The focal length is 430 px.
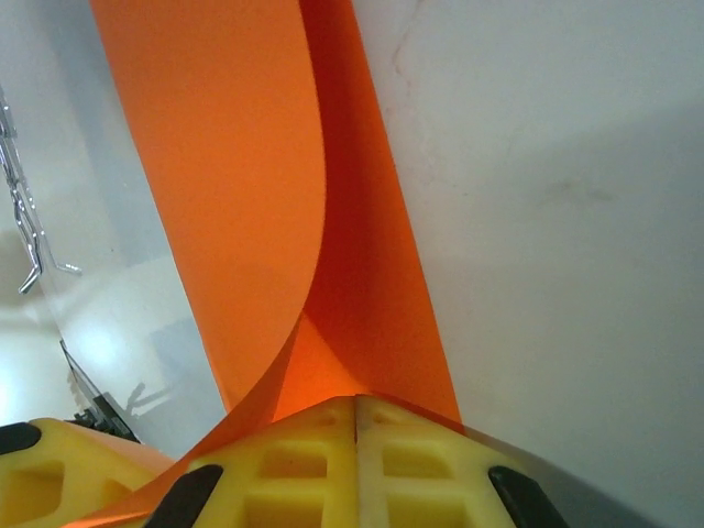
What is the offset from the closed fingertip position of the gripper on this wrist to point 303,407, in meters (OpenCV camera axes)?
(-0.014, 0.004, 0.019)

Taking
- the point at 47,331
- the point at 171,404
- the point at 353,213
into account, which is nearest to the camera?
the point at 353,213

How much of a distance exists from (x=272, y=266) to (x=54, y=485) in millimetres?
64

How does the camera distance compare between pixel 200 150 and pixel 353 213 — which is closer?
pixel 353 213

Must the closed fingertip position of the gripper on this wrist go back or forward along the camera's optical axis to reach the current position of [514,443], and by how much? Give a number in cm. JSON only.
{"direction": "back", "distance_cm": 2.3}

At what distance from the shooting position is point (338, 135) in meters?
0.075

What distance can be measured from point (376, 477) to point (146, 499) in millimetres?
42

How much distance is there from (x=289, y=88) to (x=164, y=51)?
0.173ft

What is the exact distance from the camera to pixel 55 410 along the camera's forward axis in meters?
0.667

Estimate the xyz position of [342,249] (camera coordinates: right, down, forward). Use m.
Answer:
(-0.001, -0.003, 0.083)

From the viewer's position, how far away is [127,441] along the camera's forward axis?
0.100 metres

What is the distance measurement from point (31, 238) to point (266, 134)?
475mm

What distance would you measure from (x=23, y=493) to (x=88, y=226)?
19.9cm

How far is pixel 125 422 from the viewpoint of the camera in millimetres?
437

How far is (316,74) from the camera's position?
73mm

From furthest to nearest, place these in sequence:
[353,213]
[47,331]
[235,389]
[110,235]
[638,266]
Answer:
1. [47,331]
2. [110,235]
3. [235,389]
4. [353,213]
5. [638,266]

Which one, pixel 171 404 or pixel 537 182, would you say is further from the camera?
pixel 171 404

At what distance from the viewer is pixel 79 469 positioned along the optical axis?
0.085 meters

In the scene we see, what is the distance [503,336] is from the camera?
0.214ft

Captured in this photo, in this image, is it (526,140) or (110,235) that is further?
(110,235)

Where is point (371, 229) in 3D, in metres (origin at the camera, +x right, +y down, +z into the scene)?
(0.004, -0.006, 0.076)

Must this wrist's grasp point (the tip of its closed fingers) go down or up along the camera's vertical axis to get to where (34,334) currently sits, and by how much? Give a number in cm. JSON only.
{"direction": "down", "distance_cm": 7.1}

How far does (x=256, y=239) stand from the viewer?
0.350 ft

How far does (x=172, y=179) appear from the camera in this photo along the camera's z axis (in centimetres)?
13.4

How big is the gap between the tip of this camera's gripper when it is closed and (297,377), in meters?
0.024

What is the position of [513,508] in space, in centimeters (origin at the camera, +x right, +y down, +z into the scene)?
(2.1, 3.1, 5.4)
